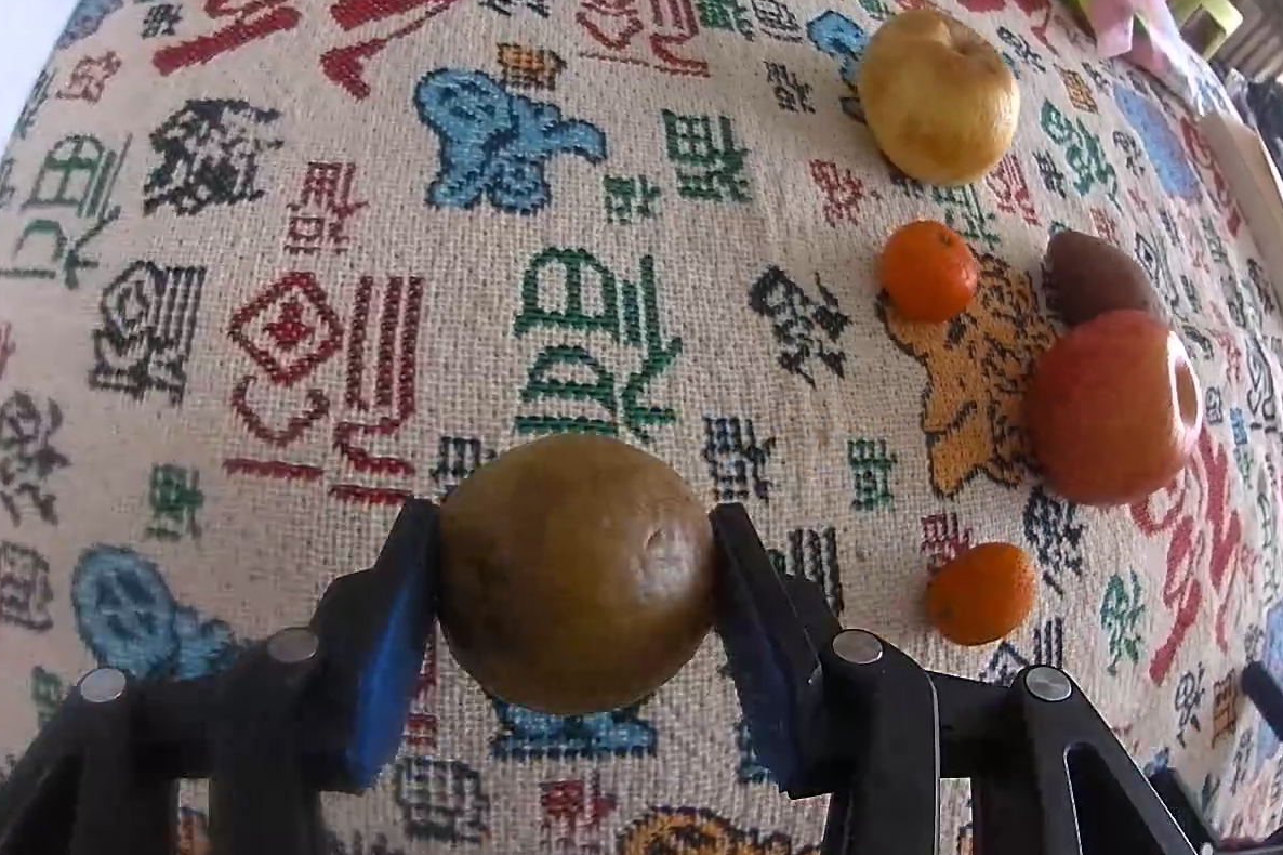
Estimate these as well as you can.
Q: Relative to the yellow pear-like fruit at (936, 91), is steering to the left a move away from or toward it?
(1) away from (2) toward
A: 1
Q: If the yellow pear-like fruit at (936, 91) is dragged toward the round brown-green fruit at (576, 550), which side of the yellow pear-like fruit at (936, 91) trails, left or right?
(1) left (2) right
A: 2
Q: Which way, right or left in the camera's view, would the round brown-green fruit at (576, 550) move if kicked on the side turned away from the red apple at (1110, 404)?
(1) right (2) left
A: 1
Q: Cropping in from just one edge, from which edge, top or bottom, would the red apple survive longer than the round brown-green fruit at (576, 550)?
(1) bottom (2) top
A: 1
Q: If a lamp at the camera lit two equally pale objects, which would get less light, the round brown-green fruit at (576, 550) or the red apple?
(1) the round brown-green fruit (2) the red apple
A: 2
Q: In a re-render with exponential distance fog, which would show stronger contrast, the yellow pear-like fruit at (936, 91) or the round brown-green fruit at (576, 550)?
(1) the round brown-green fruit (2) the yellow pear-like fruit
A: 1
